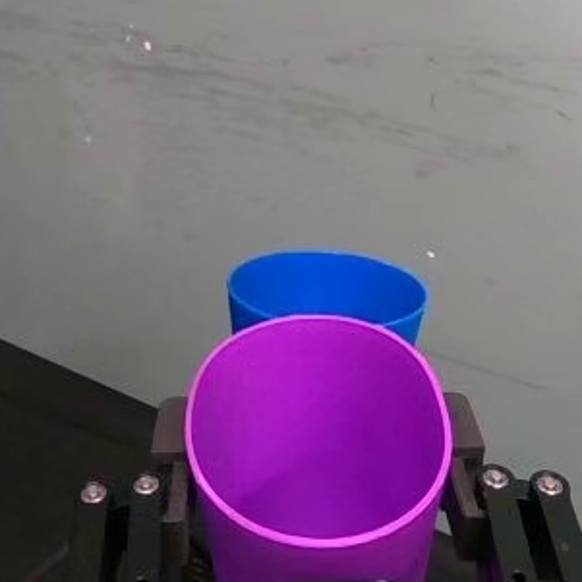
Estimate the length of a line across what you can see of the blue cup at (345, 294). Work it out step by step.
True size ≈ 6.3 cm
Edges: (226, 287), (427, 300)
Size in the image = √((427 − 226)² + (300 − 287)²) = 201 px
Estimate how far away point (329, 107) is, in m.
0.680
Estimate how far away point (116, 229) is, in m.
0.868
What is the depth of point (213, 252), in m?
0.793
